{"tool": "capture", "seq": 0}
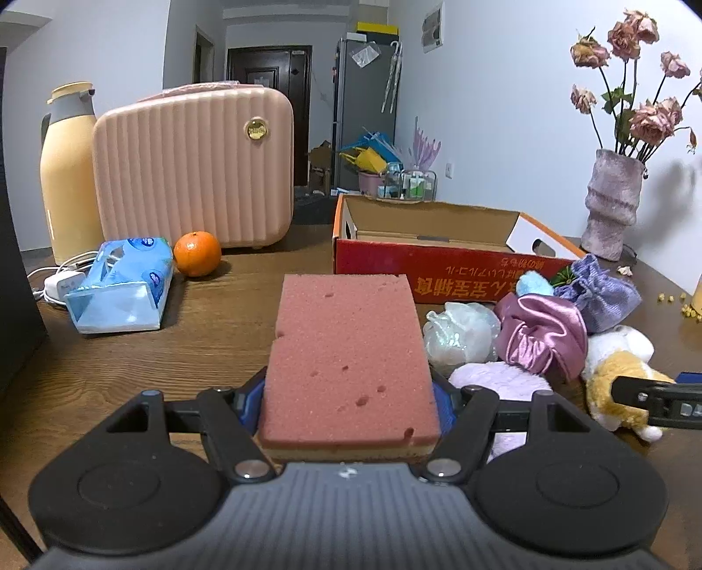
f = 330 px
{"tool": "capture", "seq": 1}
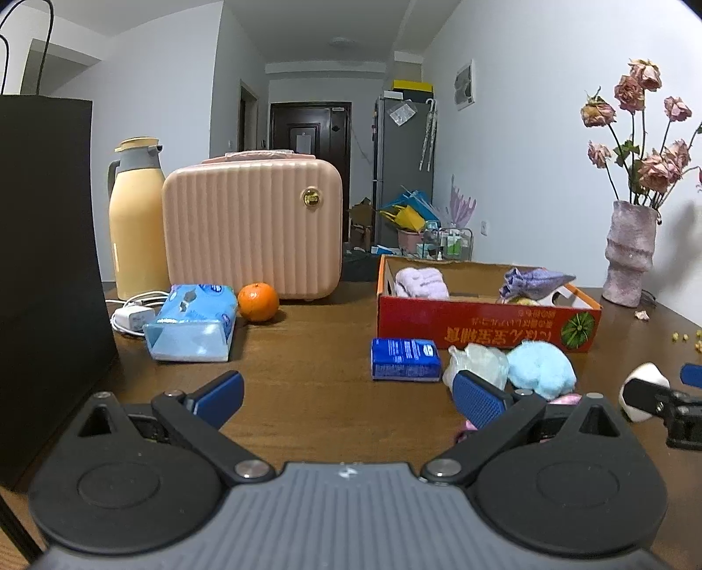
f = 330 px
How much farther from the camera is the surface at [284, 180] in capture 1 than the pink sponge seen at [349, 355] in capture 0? 33.4 centimetres.
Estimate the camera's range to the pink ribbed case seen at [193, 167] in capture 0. 37.3 centimetres.
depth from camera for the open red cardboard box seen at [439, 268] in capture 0 32.7 centimetres.
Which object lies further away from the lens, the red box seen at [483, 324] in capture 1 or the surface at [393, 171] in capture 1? The surface at [393, 171] in capture 1.
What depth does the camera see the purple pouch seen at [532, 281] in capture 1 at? 40.2 centimetres.
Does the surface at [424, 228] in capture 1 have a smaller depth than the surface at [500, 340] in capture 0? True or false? False.
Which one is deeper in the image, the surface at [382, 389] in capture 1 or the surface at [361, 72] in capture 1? The surface at [361, 72] in capture 1.
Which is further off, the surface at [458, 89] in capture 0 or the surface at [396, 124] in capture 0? The surface at [396, 124] in capture 0.
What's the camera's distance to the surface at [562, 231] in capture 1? 109.9 centimetres.
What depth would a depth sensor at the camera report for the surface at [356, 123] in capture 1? 419.6 centimetres.
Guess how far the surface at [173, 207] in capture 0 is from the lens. 39.1 centimetres.
